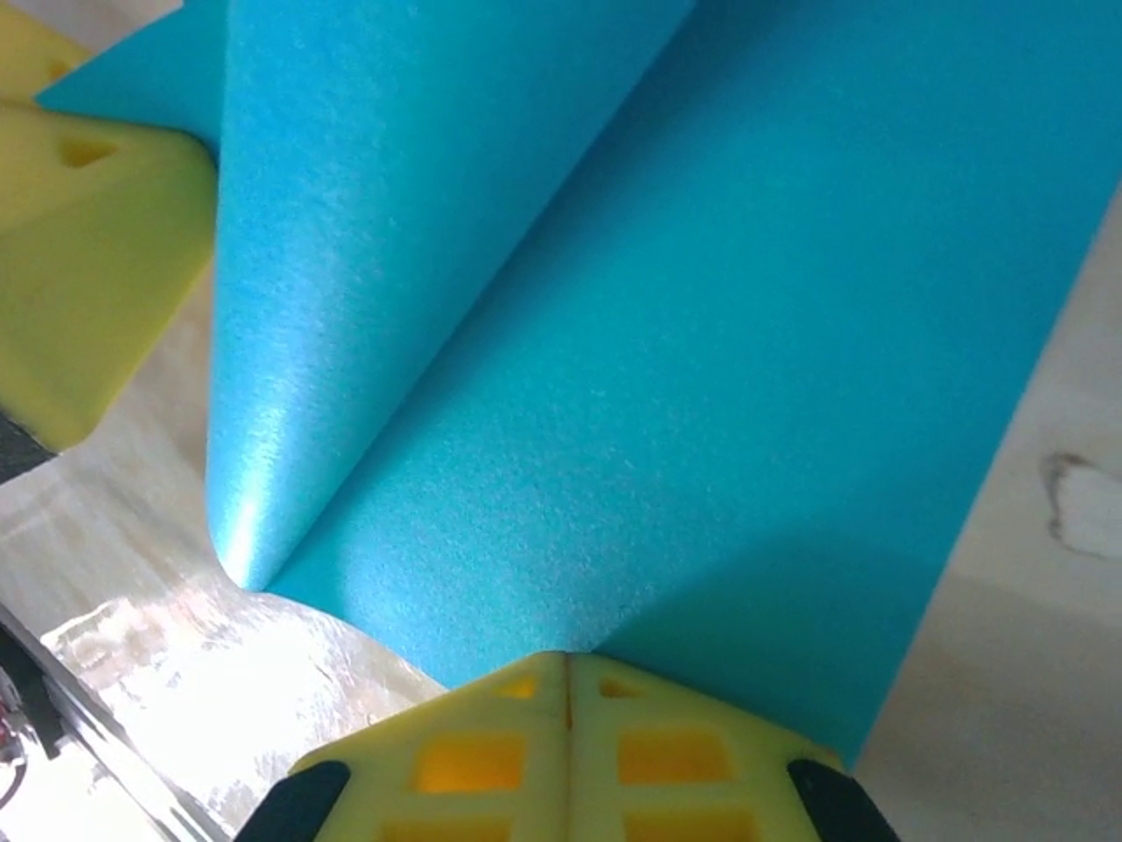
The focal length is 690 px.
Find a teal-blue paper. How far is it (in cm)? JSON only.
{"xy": [695, 448], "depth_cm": 6.8}
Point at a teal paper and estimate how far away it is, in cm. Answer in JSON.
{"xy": [162, 78], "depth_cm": 8.4}
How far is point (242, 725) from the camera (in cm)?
17.8
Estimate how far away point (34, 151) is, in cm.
7.3
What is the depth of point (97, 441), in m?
0.164
